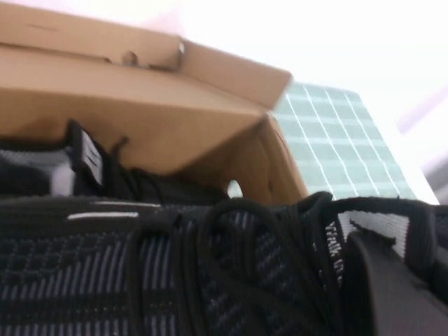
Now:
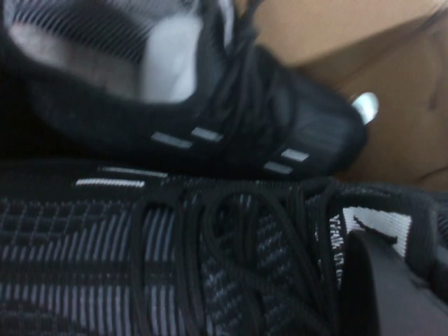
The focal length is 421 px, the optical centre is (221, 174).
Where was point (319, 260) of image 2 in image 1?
moved
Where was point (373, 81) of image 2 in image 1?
[235, 171]
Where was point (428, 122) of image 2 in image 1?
[271, 197]
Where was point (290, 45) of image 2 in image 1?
[165, 159]
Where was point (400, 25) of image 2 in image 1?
[238, 134]
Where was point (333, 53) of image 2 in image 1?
[200, 158]
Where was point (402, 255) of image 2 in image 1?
on the gripper
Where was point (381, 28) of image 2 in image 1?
[225, 138]
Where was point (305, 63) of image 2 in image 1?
[182, 168]
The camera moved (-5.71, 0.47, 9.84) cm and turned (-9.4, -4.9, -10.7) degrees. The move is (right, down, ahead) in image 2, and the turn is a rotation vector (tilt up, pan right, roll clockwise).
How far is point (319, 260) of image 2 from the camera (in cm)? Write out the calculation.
Match in image 1: it moved, so can't triangulate
Depth by eye ≈ 12.0 cm
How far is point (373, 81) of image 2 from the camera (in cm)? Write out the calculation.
Match in image 1: (235, 171)
Lens distortion: small
Corrected for the turn = (235, 171) rotated by (9.4, 4.9, 10.7) degrees = (278, 107)
Disparity in x = 278 − 373 = -95 px
Pixels from centre = 278 − 221 = 57 px
Depth = (focal length × move right − pixels from centre × move ahead) ÷ disparity = (421 × (-5.71) − 57 × 9.84) ÷ (-95) = (-2403.91 − 560.88) ÷ (-95) = -2964.79 ÷ (-95) = 31.2 cm
